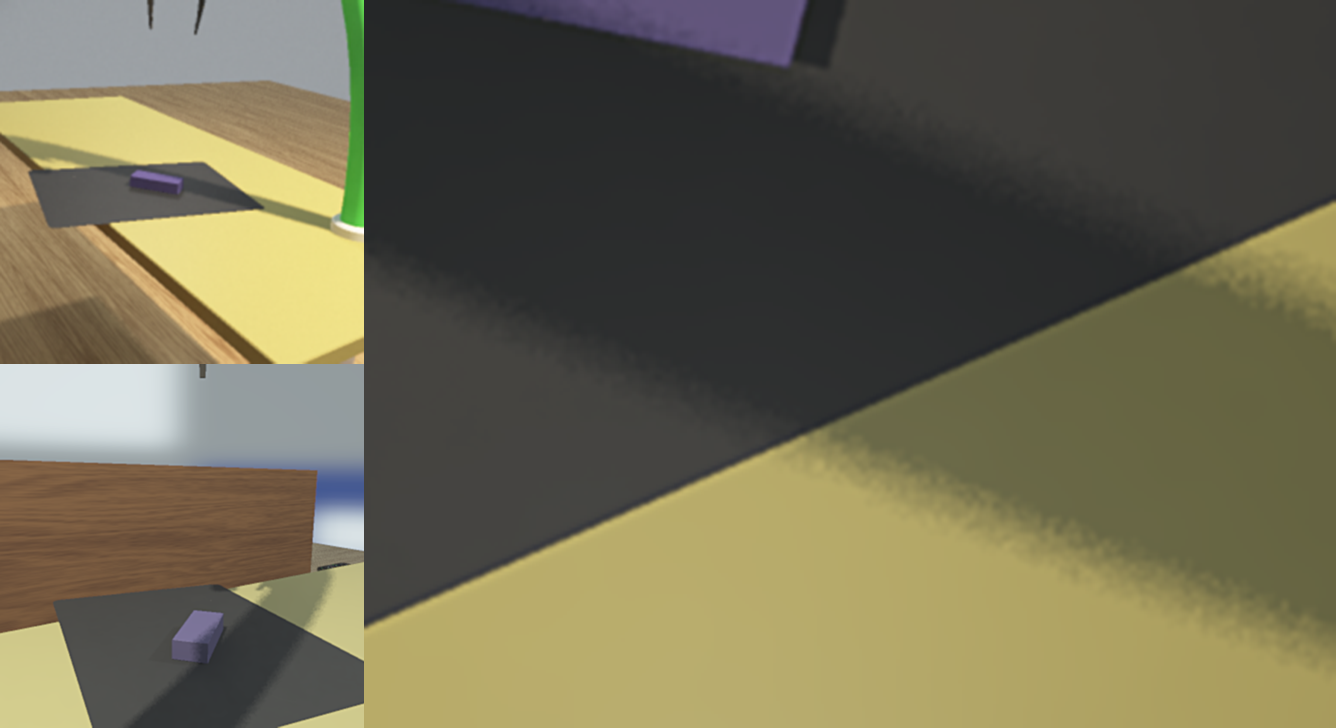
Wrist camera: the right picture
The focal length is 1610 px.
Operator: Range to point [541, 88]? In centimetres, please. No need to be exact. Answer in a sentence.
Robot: In this image, the depth of point [541, 88] is roughly 40 centimeters.
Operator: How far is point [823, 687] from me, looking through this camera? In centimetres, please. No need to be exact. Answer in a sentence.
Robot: Along the camera's viewing axis, point [823, 687] is 49 centimeters out.
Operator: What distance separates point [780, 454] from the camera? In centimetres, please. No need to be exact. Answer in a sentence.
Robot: Point [780, 454] lies at roughly 46 centimeters from the camera.
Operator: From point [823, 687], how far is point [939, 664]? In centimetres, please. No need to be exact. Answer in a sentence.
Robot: Going straight from point [823, 687] to point [939, 664] covers 4 centimeters.
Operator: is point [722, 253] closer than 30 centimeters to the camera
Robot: no
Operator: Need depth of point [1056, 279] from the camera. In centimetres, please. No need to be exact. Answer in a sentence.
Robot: The estimated depth of point [1056, 279] from the camera is 44 centimeters.
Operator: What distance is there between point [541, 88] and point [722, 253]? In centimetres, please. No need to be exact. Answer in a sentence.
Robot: The real-world distance between point [541, 88] and point [722, 253] is approximately 7 centimeters.
